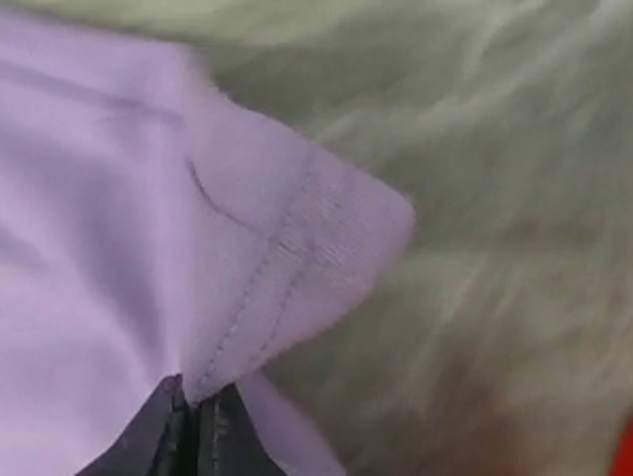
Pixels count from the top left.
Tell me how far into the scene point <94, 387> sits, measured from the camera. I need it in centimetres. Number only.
18.5
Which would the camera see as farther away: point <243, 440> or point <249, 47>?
point <249, 47>
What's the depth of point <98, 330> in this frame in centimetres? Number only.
18.0
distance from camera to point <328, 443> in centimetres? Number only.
20.3
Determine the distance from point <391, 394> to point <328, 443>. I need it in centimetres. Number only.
2.0
